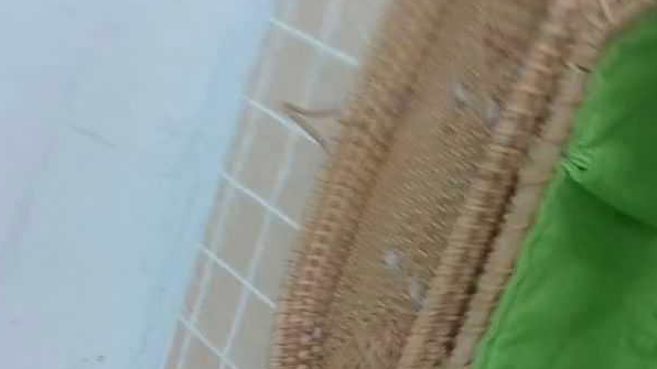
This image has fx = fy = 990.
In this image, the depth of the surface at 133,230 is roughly 607 millimetres.
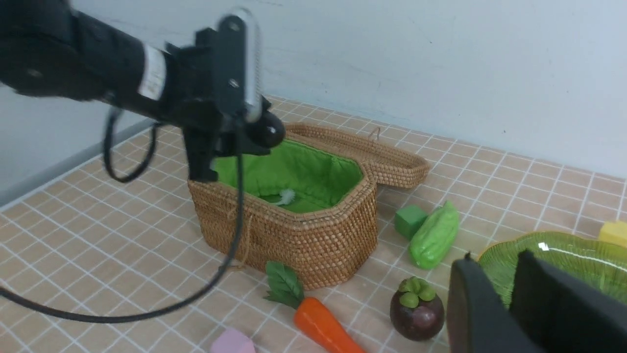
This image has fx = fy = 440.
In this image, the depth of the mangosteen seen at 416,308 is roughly 503 millimetres.
